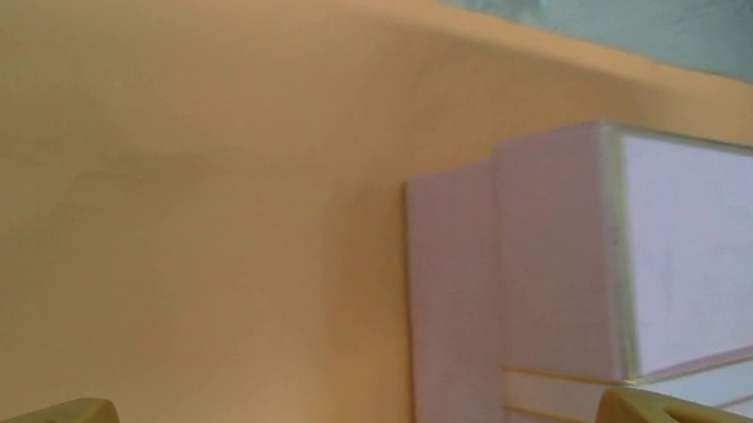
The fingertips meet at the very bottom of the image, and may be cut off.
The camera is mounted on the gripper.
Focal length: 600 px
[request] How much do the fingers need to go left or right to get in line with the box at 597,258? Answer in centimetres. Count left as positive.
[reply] -4.9
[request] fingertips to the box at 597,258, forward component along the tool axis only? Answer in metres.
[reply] 0.033
